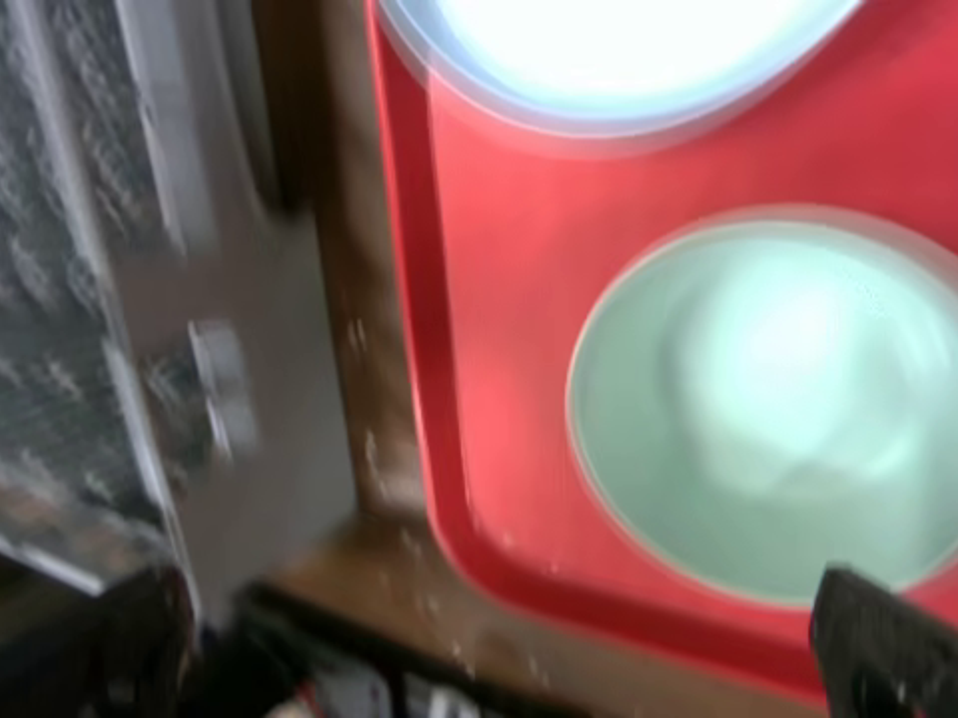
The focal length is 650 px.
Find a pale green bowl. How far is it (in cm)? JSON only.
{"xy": [807, 385], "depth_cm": 21.6}
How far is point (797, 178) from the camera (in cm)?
20.2
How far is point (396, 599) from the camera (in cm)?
36.2
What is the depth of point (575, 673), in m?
0.316
